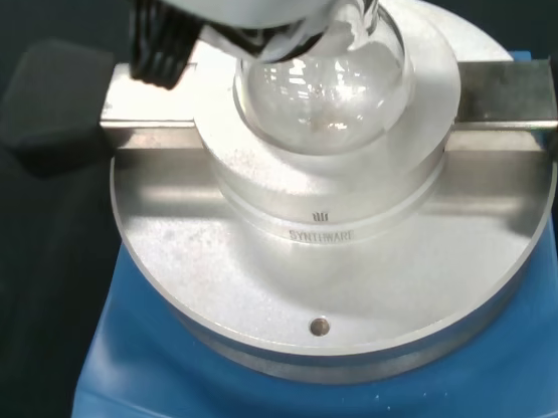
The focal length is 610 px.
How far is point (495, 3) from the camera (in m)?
0.353
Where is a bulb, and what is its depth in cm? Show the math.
Position in the image: (329, 100)
Edge pixels: (253, 131), (404, 48)
Apparent span = sqrt((404 - 253)^2 + (131 - 48)^2) = 172 px
Real span ≈ 5.0 cm
Depth = focal length * real span / apparent span = 610 * 5.0 / 172 = 17.7 cm
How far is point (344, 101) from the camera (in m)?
0.171
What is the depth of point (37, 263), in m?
0.281
